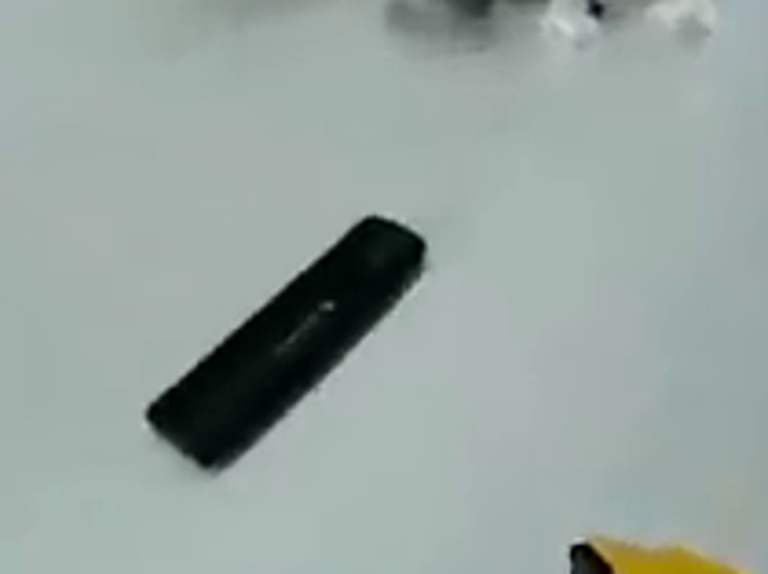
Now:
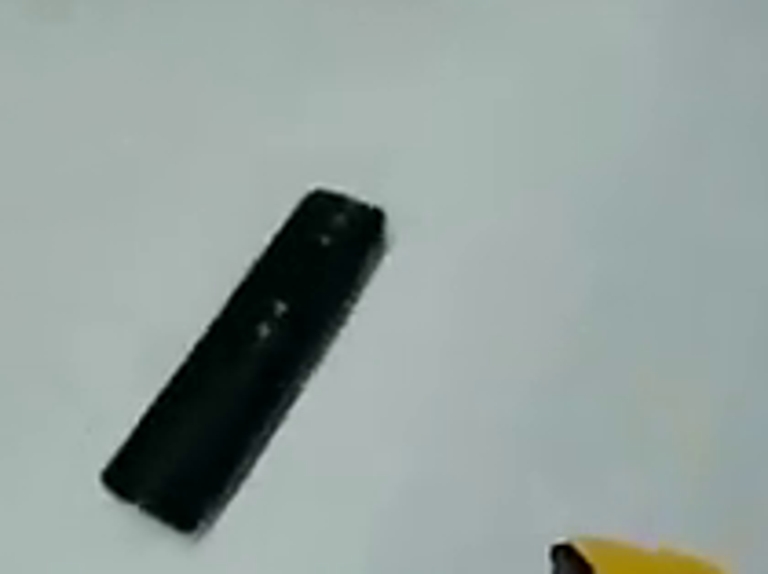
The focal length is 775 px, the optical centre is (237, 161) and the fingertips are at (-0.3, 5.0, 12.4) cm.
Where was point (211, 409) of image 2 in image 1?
[250, 376]
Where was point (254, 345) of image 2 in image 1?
[297, 330]
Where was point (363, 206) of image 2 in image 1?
[410, 234]
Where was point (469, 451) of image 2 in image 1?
[468, 443]
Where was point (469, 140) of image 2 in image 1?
[517, 199]
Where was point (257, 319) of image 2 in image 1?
[304, 311]
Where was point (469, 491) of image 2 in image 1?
[479, 480]
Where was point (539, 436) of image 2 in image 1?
[542, 444]
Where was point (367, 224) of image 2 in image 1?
[410, 250]
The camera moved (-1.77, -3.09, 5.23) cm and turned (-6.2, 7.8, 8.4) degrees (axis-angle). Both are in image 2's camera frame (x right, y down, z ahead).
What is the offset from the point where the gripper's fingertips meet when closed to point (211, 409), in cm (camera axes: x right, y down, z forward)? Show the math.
In image 1: (250, 376)
Lens distortion: small
With the camera's turn undone = (250, 376) rotated by (6.2, -7.8, -8.4) degrees = (170, 292)
Shift in y = 292 − 409 = -117 px
Pixels from centre = 292 − 161 = 131 px
Depth = (focal length × move down − pixels from centre × move ahead) ÷ shift = (775 × (-3.09) − 131 × 5.23) ÷ (-117) = (-2394.75 − 685.13) ÷ (-117) = -3079.88 ÷ (-117) = 26.3 cm
Right of the camera ≈ -0.9 cm
Down from the camera ≈ 8.8 cm
From the fingertips = (right, down, depth) − fingertips = (-0.9, 8.8, 26.3) − (-0.3, 5.0, 12.4) = (-0.6, 3.8, 13.9) cm
Between the fingers? no
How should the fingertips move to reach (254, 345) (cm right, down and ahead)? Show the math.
In image 1: (297, 330)
Lens distortion: small
With the camera's turn undone = (297, 330) rotated by (6.2, -7.8, -8.4) degrees = (209, 241)
Shift in y = 241 − 345 = -104 px
Pixels from centre = 241 − 161 = 80 px
Depth = (focal length × move down − pixels from centre × move ahead) ÷ shift = (775 × (-3.09) − 80 × 5.23) ÷ (-104) = (-2394.75 − 418.4) ÷ (-104) = -2813.15 ÷ (-104) = 27.0 cm
Right of the camera = (x − centre x) × depth ÷ focal length = (254 − 237) × 27.0 ÷ 775 = 0.6 cm
Down from the camera = (y − centre y) × depth ÷ focal length = (345 − 161) × 27.0 ÷ 775 = 6.4 cm
From the fingertips = (right, down, depth) − fingertips = (0.6, 6.4, 27.0) − (-0.3, 5.0, 12.4) = (0.9, 1.4, 14.6) cm
Between the fingers? no
